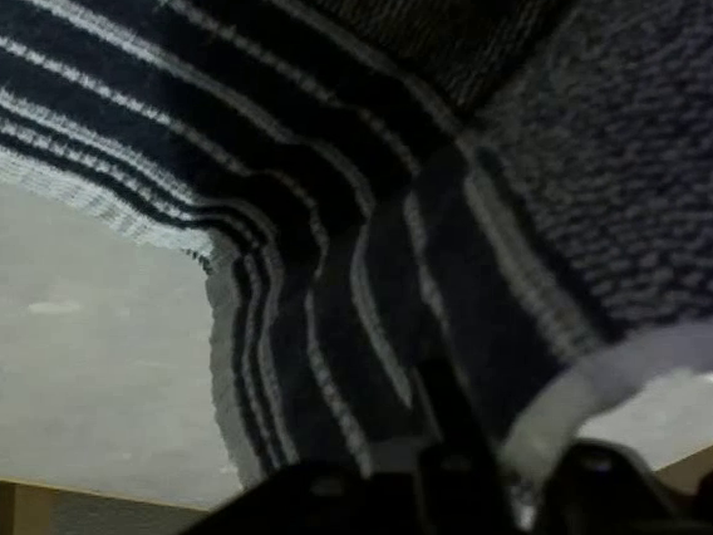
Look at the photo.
- the spot at pixel [158, 393] distance from viewpoint (metres): 0.47
- the spot at pixel [426, 407] or the spot at pixel [161, 285] nearer camera: spot at pixel [426, 407]
- the spot at pixel [438, 52] behind the spot at pixel [423, 484] (depth) (metres): 0.19
